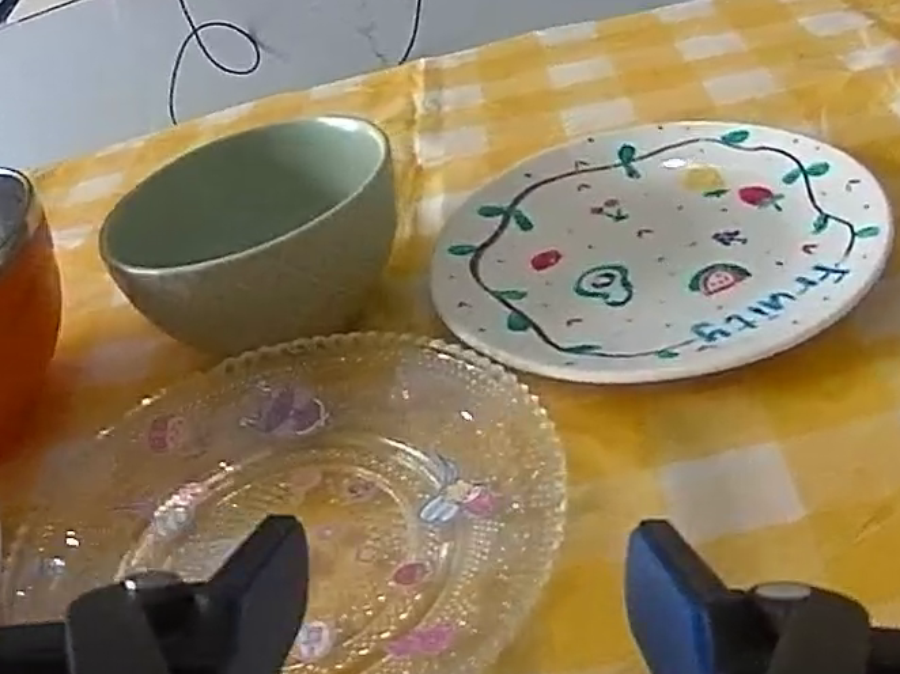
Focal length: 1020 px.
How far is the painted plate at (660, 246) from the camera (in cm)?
30.0
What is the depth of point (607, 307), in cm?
28.4
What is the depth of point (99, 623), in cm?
8.4
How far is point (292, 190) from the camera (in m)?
0.33
